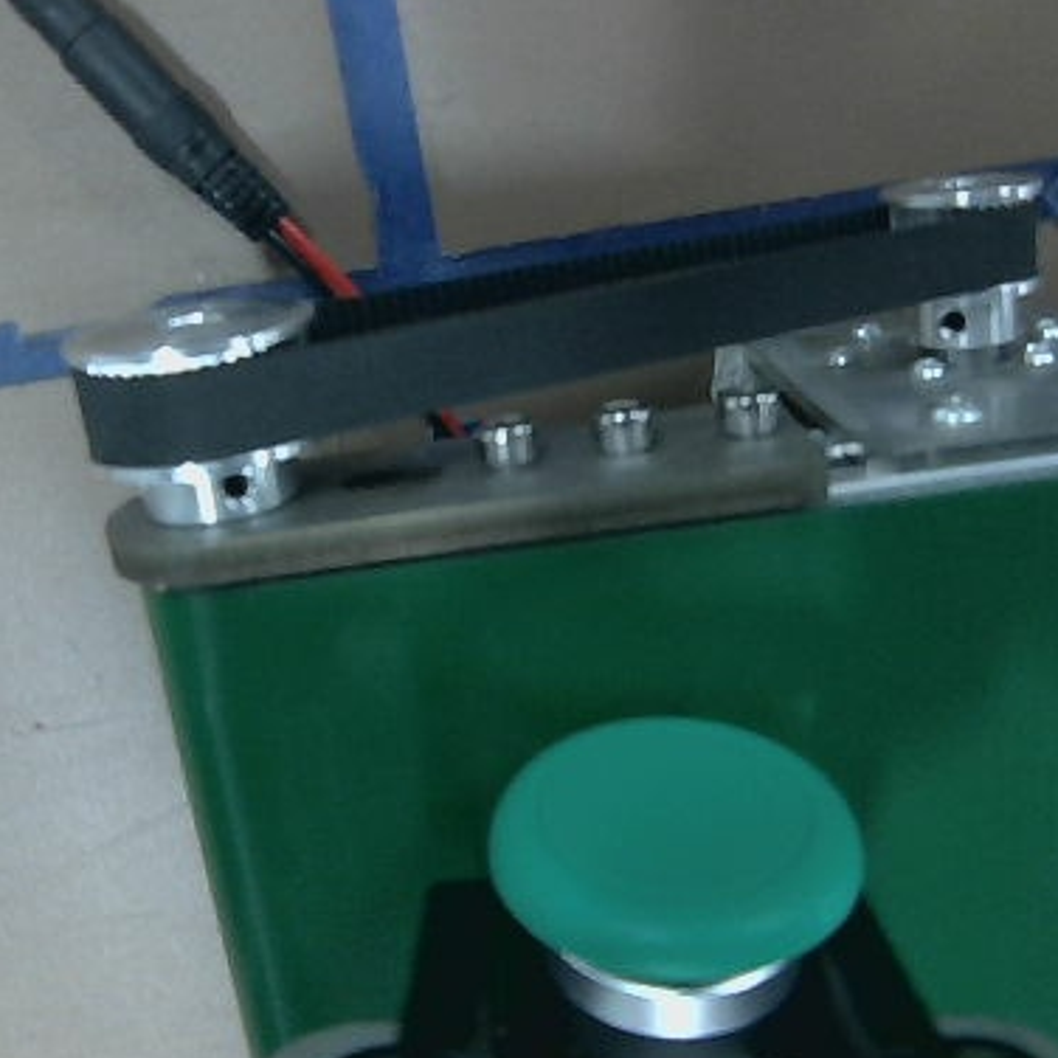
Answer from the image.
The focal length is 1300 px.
the green button depth value	5.3 in
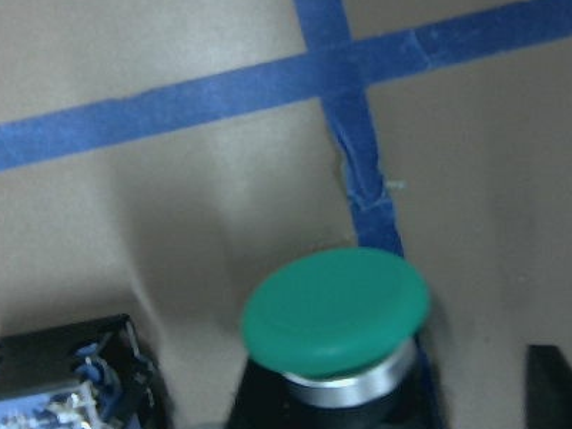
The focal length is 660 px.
the green button depth value	4.9 in
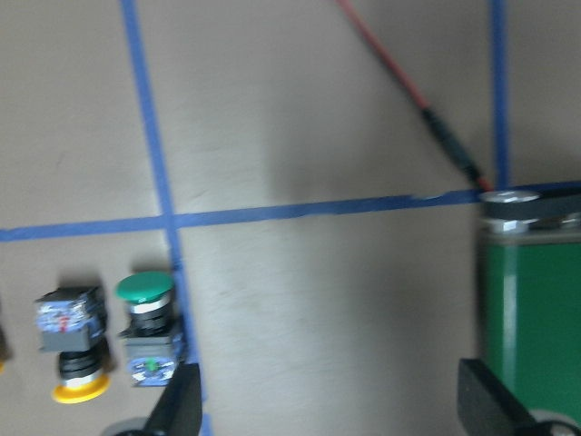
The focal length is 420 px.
the green button near column 142, row 288 depth value	11.2 in
